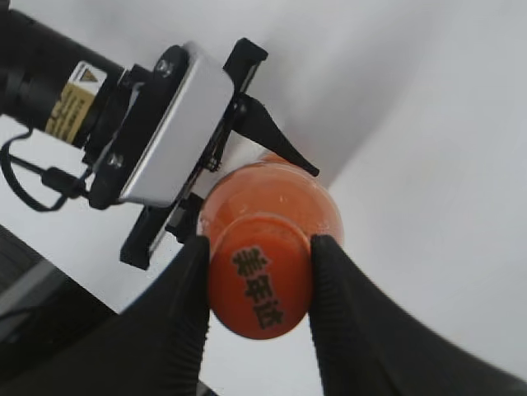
Question: Check the wrist cam and decide if the hand goes up or down to aim at the bottle.
Answer: up

Question: How far does the camera sit from the bottle?
Answer: about 5 in

